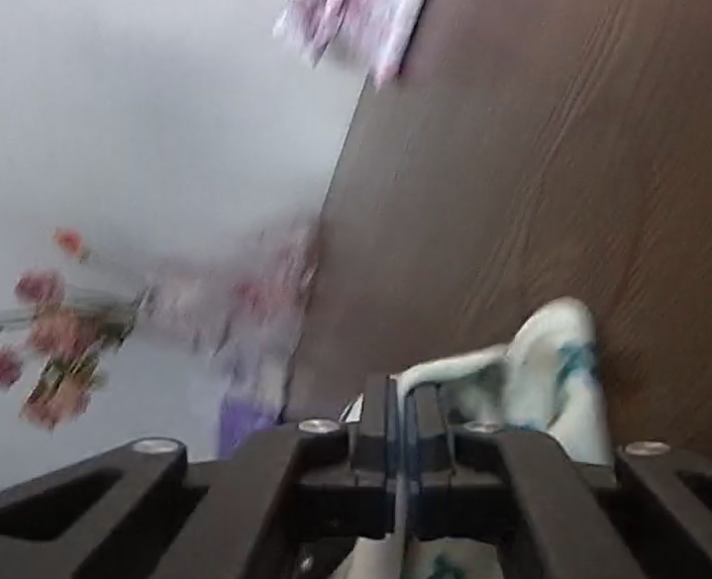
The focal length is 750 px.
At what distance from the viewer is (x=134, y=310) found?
122.4cm

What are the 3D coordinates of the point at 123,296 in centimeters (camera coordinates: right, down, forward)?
(-38.9, 1.7, 123.0)

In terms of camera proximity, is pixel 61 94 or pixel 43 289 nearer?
pixel 61 94

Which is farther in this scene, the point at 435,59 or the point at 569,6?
the point at 435,59

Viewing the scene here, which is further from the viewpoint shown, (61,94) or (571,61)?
(61,94)

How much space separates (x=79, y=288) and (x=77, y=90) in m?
0.37

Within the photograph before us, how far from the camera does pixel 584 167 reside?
22.6 cm

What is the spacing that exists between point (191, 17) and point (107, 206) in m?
0.40

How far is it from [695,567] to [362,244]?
574mm

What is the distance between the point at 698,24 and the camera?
0.17 metres

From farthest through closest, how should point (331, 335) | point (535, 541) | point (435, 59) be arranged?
point (331, 335)
point (435, 59)
point (535, 541)

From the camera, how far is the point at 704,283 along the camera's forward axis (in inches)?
5.89

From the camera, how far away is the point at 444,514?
0.10 m

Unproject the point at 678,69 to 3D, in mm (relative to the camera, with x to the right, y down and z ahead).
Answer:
(82, -55, 176)

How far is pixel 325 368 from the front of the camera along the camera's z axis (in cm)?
70.2

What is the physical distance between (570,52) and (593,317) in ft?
0.36

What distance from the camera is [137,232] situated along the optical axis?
1.20m

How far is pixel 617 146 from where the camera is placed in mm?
205

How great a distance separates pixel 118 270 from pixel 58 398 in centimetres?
25.8

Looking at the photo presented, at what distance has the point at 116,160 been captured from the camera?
1.07 m

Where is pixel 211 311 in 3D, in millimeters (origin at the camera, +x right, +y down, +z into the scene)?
(-229, 37, 1191)

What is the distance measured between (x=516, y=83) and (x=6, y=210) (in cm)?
109.5

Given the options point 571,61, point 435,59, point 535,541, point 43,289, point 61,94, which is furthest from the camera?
point 43,289
